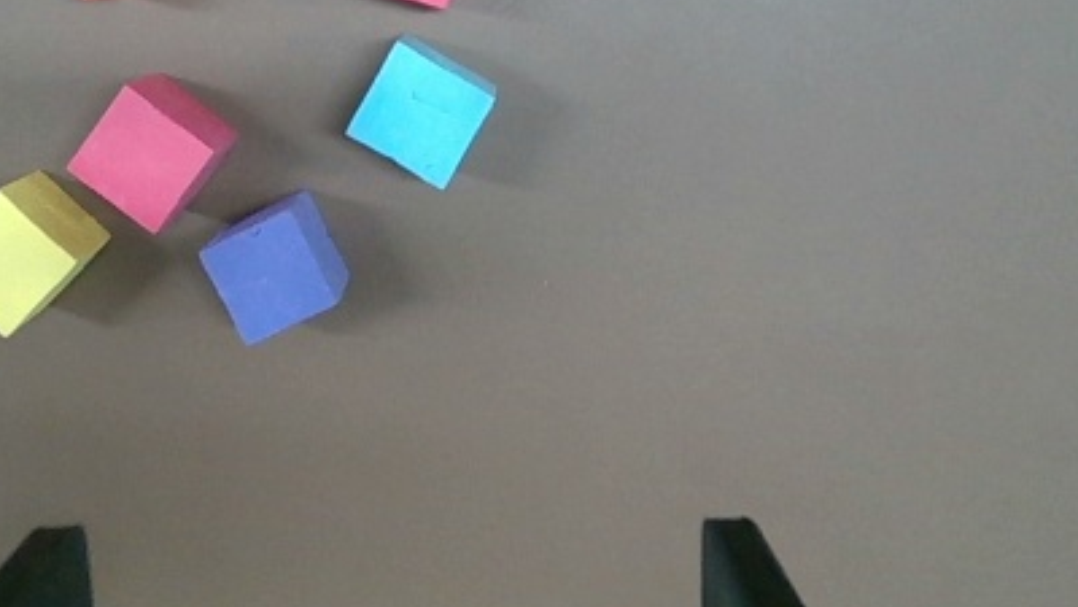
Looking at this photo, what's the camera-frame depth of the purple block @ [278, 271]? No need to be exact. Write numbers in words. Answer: fifty-seven centimetres
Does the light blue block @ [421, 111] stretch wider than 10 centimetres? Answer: no
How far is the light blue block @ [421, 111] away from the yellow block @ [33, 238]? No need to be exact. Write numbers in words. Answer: twenty-three centimetres
